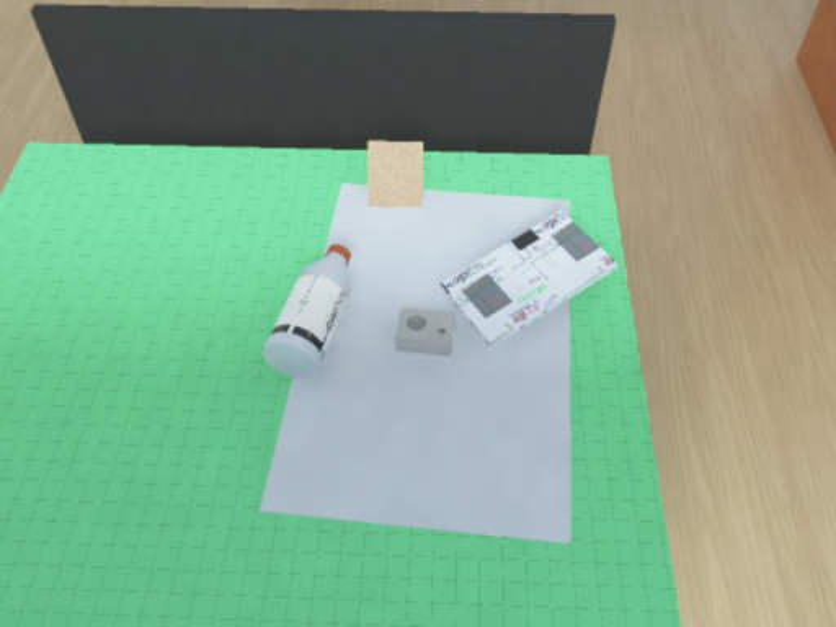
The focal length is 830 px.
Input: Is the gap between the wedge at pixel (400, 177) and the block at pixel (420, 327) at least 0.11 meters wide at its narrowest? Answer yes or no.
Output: Yes.
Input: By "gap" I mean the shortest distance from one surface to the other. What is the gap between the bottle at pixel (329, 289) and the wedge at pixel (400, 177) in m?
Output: 0.12
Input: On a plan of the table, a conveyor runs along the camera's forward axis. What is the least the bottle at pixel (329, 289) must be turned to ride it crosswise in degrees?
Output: 74
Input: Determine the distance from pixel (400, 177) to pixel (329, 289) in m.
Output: 0.24
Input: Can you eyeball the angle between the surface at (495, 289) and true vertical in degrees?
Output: 81
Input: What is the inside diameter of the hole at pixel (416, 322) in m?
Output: 0.02
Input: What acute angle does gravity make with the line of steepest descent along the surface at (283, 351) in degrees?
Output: 1
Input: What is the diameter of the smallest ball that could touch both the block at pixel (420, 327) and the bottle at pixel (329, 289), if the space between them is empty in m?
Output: 0.07
